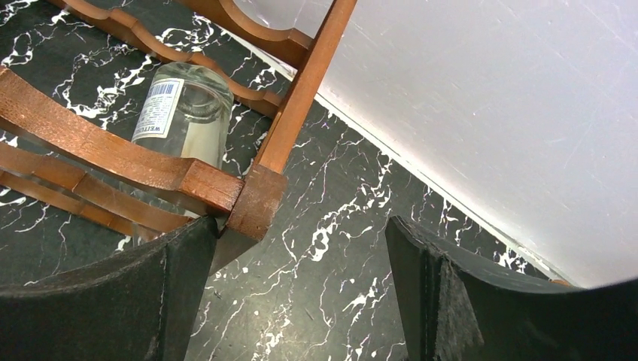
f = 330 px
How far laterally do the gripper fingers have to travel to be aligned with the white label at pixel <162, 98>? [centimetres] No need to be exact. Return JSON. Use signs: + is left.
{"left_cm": 15}
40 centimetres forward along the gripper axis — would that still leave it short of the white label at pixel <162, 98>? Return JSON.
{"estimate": false}
